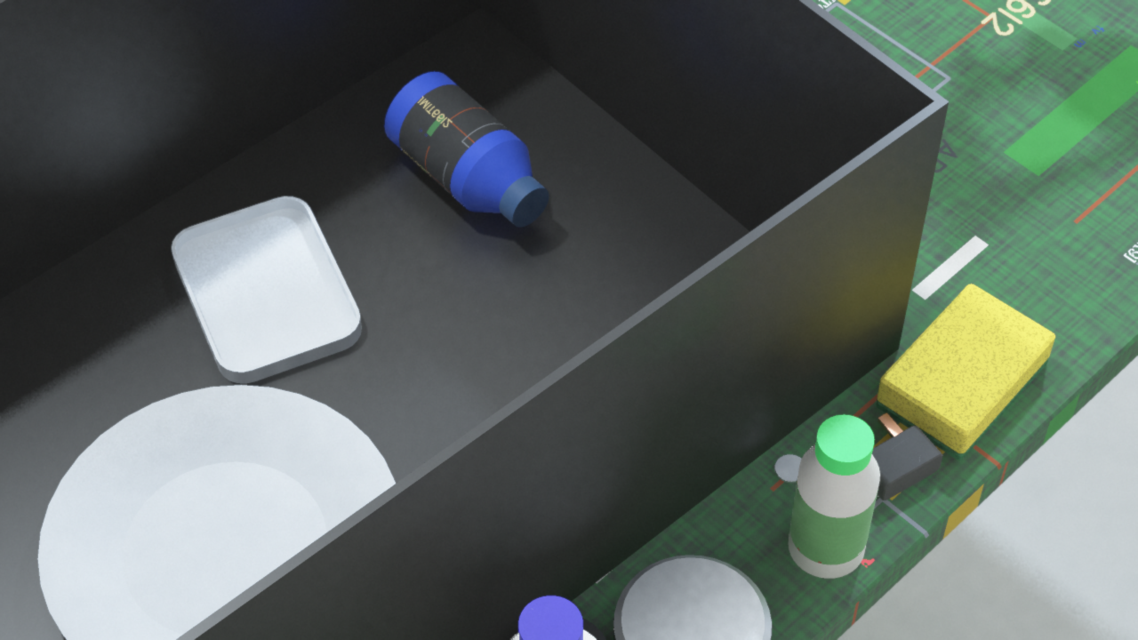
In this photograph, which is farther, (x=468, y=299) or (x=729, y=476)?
(x=468, y=299)

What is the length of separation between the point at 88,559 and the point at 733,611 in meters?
0.363

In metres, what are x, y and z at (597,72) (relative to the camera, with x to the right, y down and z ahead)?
(0.019, -0.163, 1.342)

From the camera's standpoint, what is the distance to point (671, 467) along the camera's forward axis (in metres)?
1.122

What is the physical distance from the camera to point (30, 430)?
1.213 meters

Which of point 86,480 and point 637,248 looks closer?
point 86,480

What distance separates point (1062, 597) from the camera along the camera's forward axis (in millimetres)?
1951

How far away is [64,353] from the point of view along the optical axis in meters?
1.247

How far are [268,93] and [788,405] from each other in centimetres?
40.3

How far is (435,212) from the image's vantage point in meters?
1.312

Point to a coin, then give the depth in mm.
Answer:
(788, 468), 1193 mm

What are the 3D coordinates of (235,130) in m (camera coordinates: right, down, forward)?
(-0.217, -0.123, 1.325)

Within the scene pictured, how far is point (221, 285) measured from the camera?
1274 millimetres

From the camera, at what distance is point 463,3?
140.7 centimetres

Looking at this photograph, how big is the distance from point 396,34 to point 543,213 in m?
0.173

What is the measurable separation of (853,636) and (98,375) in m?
0.925

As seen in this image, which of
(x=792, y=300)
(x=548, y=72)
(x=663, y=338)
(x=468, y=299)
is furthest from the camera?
(x=548, y=72)

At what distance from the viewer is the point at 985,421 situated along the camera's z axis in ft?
3.908

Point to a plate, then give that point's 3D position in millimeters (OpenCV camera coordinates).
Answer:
(196, 508), at (-214, 108, 1175)
